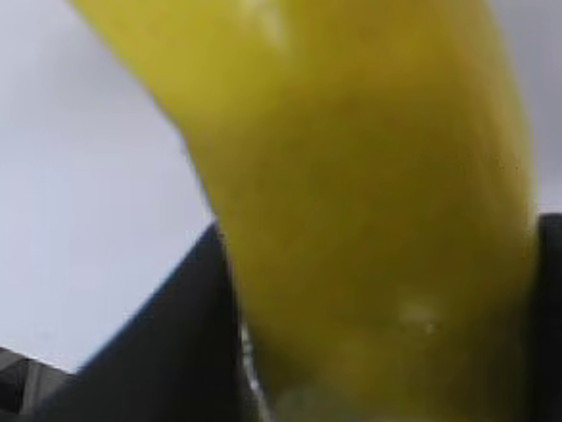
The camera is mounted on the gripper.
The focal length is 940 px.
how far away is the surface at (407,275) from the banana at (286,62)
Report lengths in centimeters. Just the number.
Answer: 2.5
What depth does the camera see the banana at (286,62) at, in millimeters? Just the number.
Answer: 81
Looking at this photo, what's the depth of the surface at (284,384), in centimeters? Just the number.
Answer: 10.4
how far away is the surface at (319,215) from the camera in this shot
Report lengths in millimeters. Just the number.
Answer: 90
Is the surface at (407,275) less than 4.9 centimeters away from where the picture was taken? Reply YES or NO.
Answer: NO
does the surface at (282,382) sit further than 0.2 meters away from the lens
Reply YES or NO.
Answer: NO
